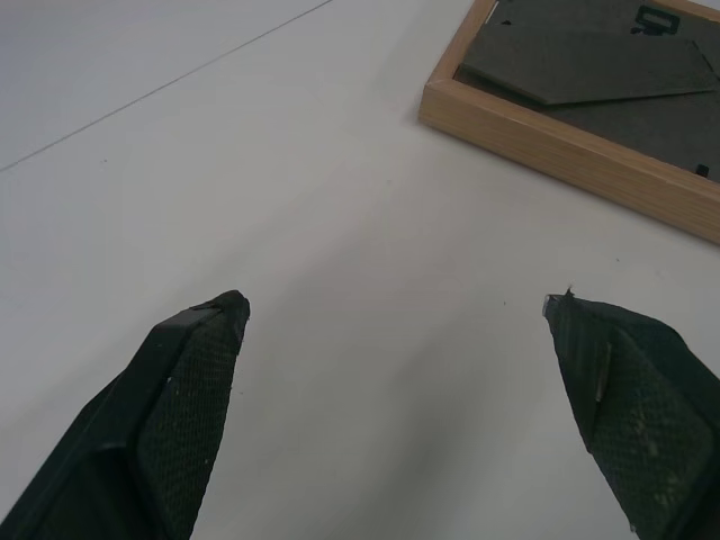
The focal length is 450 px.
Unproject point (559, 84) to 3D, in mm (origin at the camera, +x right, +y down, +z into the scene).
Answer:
(88, -83, 194)

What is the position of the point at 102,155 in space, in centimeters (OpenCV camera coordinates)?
(-11.5, -5.2, 19.7)

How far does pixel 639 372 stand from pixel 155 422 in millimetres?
72

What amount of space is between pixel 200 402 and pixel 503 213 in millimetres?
148

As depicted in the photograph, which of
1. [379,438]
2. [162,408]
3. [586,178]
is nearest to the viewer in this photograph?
[162,408]

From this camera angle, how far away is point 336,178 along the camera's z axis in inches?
7.50

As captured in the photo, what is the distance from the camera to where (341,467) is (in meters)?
0.131

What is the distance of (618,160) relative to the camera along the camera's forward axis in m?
0.178

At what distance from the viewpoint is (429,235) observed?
0.178 metres

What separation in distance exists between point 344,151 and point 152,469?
0.529ft

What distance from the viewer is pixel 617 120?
0.623ft

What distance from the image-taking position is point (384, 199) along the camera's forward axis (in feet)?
0.612

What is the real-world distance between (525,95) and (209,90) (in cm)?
14.9

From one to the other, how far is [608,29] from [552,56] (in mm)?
43

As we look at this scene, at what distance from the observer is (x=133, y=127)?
20.6cm

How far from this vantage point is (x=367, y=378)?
0.479 feet

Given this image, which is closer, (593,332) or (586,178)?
(593,332)

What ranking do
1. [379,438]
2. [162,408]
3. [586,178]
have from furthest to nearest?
1. [586,178]
2. [379,438]
3. [162,408]

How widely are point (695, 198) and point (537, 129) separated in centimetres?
6.8

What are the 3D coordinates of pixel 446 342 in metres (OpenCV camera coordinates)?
(0.029, 0.024, 0.152)

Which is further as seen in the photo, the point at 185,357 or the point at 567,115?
the point at 567,115

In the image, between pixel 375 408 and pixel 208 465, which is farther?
pixel 375 408

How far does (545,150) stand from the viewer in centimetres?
18.7
